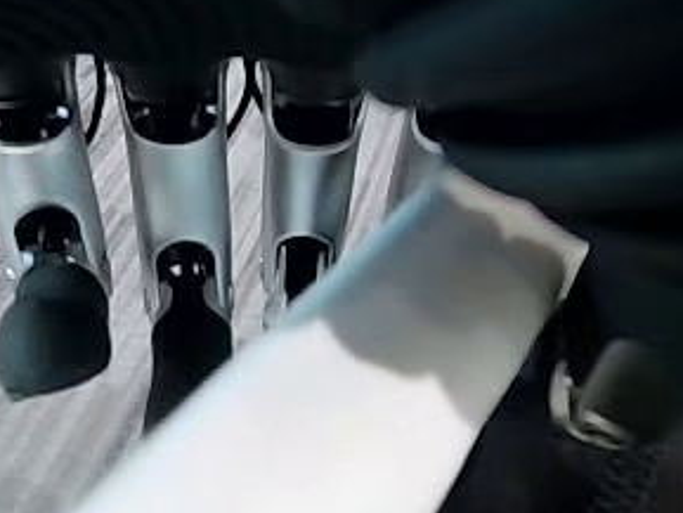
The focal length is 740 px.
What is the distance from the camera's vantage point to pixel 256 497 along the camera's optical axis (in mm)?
67

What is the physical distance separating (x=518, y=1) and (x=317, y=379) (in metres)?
0.040

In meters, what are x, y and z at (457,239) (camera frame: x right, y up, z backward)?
(0.012, 0.002, -0.084)

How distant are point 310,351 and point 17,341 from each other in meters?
0.075

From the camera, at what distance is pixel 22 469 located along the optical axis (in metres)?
0.586

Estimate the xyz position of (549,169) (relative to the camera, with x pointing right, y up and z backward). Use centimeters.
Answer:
(1.5, 0.6, -5.7)

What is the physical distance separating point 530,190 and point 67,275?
0.095 m

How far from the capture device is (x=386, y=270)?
0.268 feet

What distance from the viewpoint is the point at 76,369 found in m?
0.134

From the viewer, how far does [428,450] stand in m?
0.076

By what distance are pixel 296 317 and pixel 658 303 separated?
0.035 metres

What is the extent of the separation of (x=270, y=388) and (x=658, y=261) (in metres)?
0.036

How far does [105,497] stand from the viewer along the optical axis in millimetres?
67

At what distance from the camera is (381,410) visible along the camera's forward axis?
2.95 inches

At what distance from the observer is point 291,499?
67 millimetres

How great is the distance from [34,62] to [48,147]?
0.042m

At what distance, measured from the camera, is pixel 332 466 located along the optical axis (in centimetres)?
7.0

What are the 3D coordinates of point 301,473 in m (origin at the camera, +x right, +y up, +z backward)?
(-0.004, -0.021, -0.069)
